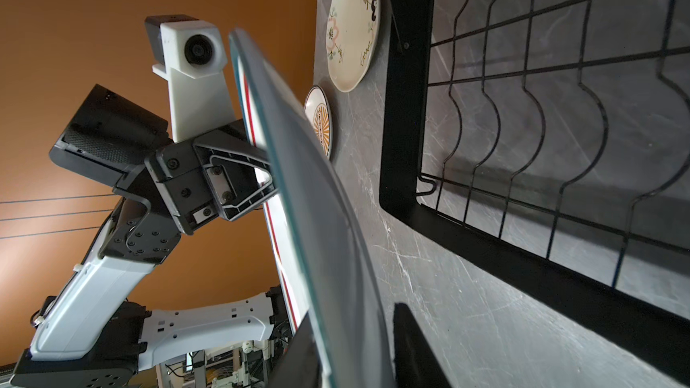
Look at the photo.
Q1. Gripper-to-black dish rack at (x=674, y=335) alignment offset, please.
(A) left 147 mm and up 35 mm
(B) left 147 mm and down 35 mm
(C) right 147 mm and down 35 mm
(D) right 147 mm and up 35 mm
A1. C

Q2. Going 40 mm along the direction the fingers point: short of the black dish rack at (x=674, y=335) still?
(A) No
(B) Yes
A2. A

